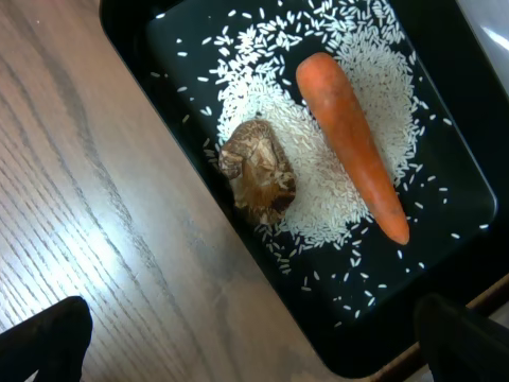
Prompt: Up or down, in the image from the gripper's camera, to point the fingers at the smooth tapered orange carrot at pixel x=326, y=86?
Response: up

Prompt: How far must I translate sideways so my jaws align with the shallow black tray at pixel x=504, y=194 in cm?
Response: 18.4 to the right

Prompt: Along the tool's pointing axis, how far past the tip is the smooth tapered orange carrot in cm? Number only.
Response: 14.5

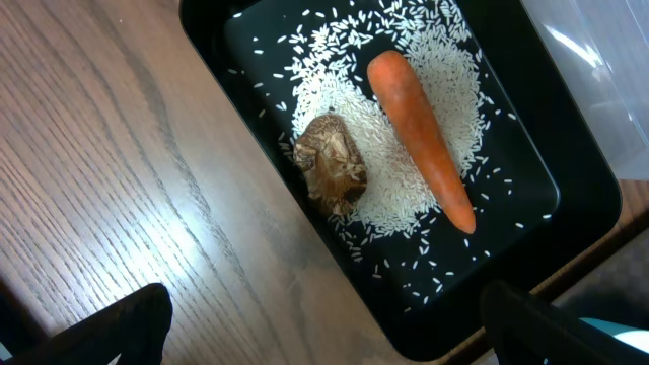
Prompt: Up or down, in the image from the gripper's camera, to point the fingers at the carrot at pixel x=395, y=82?
Response: up

Prompt: How far must I translate sideways so my jaws align with the carrot in cm?
Response: 4.4 to the right

Prompt: Along the tool's pointing axis, how far past the tip is the carrot in cm? Number only.
Response: 14.4

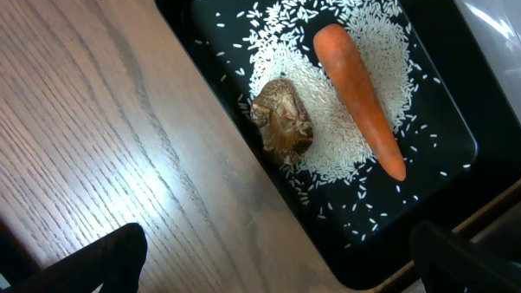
Prompt: Up or down, in the image from the gripper's camera, to point the fingers at the smooth tapered orange carrot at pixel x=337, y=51?
Response: up

Prompt: How far must I translate sideways so my jaws align with the shallow black tray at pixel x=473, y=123 in cm?
Response: 17.5 to the right

Prompt: Along the tool's pointing axis, how far past the tip is the shallow black tray in cm? Number only.
Response: 16.0

